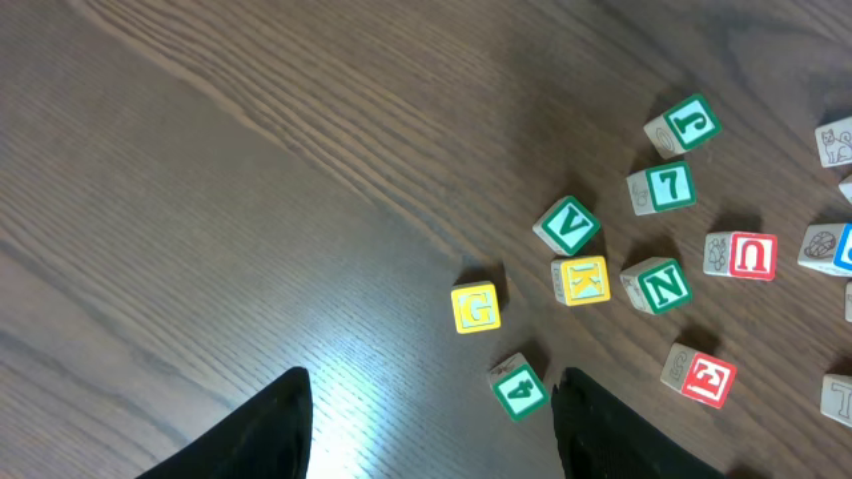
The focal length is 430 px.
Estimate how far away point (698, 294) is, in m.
0.316
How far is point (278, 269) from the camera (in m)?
0.331
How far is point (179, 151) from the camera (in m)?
0.336
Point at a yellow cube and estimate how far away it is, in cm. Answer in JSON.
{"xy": [475, 309], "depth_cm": 29.3}
